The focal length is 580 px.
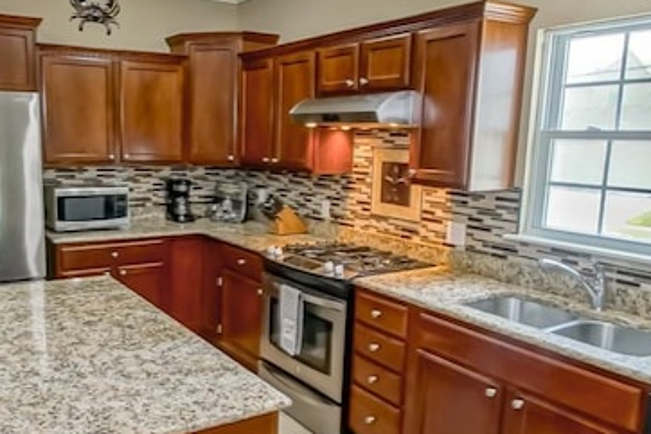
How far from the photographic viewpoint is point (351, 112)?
3.09 metres

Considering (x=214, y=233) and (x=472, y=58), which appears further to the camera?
(x=214, y=233)

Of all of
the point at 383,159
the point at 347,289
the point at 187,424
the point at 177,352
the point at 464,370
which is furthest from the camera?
the point at 383,159

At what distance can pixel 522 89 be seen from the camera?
9.31ft

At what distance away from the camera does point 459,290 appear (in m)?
2.78

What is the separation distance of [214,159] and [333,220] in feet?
3.48

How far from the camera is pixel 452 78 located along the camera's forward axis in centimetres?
279

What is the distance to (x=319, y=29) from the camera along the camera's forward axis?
4.07 metres

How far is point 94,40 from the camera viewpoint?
4.31m

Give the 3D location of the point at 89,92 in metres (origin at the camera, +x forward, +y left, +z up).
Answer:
(4.02, 1.69, 0.88)

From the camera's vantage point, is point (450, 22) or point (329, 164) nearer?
point (450, 22)

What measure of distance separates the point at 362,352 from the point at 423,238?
0.79 meters

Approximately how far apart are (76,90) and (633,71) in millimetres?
3376

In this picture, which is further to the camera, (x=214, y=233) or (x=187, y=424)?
(x=214, y=233)

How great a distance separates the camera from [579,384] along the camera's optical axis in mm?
2055

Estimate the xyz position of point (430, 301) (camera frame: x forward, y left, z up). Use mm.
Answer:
(2589, -450, -364)

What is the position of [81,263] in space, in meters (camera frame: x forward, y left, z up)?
(3.82, 1.64, -0.31)

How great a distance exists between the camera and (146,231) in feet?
13.5

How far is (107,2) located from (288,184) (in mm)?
1964

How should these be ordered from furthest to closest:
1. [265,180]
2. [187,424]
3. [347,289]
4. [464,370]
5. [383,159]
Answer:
[265,180], [383,159], [347,289], [464,370], [187,424]

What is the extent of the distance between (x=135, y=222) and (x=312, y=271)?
198cm

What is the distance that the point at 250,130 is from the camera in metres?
4.20

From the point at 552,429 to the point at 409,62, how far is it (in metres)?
1.79
